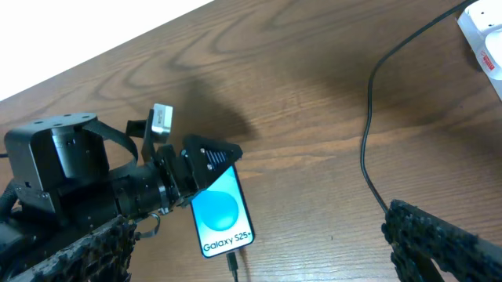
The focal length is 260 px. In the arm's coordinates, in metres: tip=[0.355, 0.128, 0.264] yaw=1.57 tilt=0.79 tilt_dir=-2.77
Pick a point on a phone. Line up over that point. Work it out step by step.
Phone: pixel (223, 226)
Going straight down, the gripper lands at: (318, 221)
Offset right in the picture ≈ -0.122 m
Offset up in the picture ≈ -0.007 m
Picture right, in the arm's axes = (cos(yaw), sin(yaw)) = (cos(1.57), sin(1.57)) = (0.001, 1.000)
Picture up, in the arm's axes = (-sin(yaw), cos(yaw)) = (-1.000, 0.001)
Move = offset right × picture right + offset up × picture up = -0.122 × (0.001, 1.000) + (-0.007) × (-1.000, 0.001) = (0.007, -0.122) m
Target = tip + move = (0.355, 0.128) + (0.007, -0.122) = (0.362, 0.006) m
Length of the move = √(0.007² + (-0.122)²) = 0.122 m
Already lined up (within 0.02 m)? 0.122 ≥ 0.02, so no
